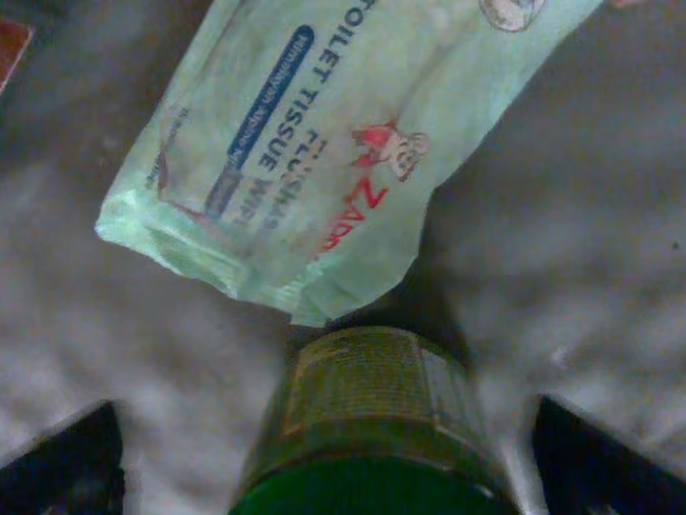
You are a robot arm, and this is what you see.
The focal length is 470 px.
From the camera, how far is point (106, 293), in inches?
6.0 inches

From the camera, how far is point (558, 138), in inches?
5.1 inches

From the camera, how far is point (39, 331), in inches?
6.3 inches

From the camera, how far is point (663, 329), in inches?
5.5 inches

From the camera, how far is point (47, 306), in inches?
6.2 inches

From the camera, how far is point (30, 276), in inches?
6.1 inches

